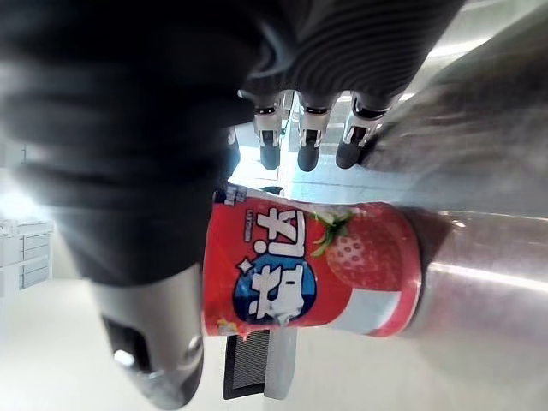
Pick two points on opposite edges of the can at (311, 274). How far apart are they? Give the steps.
True size: about 4.5 cm
Edge pixels: (311, 325), (312, 203)
Apparent size = sqrt((312 - 311)^2 + (325 - 203)^2) = 122 px
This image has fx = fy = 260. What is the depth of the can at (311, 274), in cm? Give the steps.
Depth = focal length * true size / apparent size = 260 * 4.5 / 122 = 9.6 cm
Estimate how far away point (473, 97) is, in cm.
8.9
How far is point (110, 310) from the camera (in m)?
0.06
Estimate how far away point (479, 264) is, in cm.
8.0
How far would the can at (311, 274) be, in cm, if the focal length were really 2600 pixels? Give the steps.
Depth = focal length * true size / apparent size = 2600 * 4.5 / 122 = 95.9 cm
